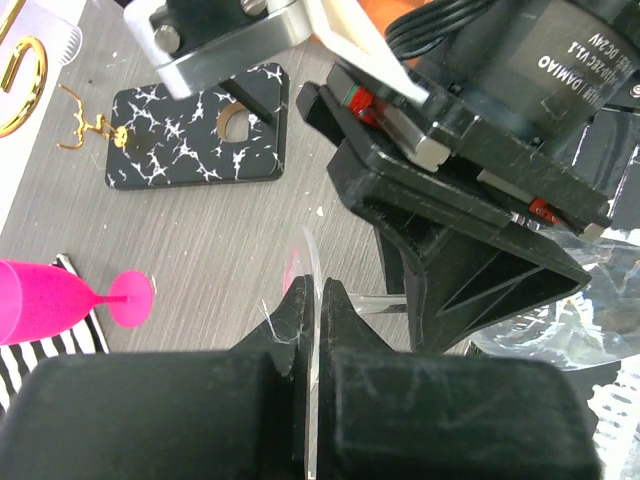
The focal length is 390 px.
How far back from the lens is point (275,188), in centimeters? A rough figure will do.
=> 46 centimeters.
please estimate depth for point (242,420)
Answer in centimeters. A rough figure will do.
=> 3 centimeters.
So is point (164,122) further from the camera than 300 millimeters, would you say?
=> Yep.
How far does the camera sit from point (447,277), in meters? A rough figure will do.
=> 0.14 meters.
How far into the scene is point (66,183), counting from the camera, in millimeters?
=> 583 millimeters.
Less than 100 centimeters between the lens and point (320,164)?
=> Yep.
